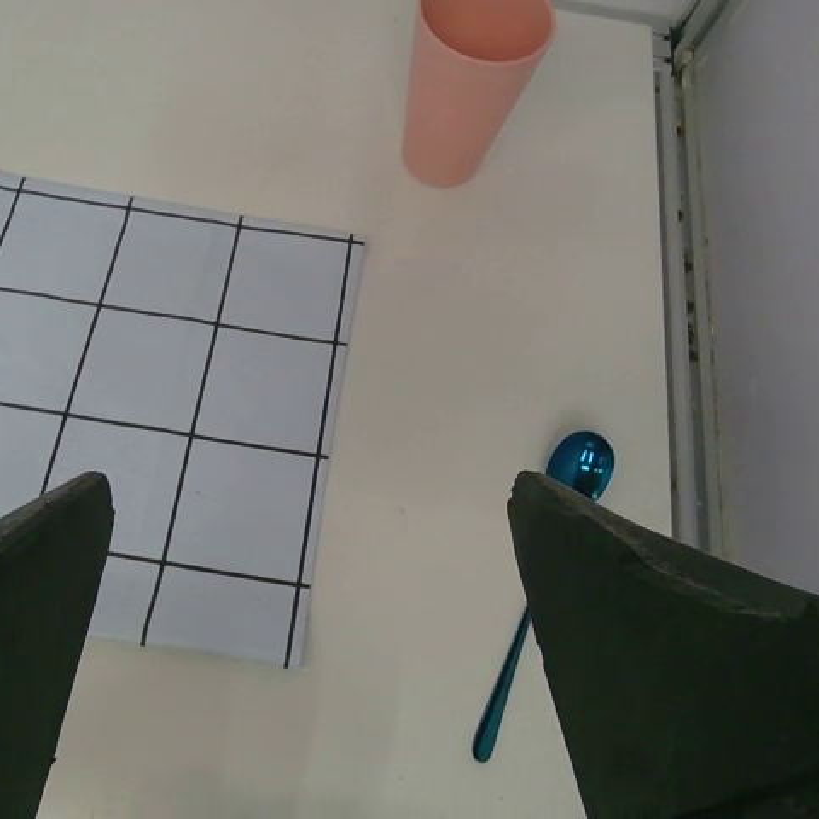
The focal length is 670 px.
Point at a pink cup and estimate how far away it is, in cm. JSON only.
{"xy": [451, 135], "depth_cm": 46.1}
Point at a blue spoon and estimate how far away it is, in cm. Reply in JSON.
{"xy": [582, 459], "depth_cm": 41.4}
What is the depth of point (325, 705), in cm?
38.0
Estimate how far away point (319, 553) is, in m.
0.411
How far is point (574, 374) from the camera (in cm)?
46.8
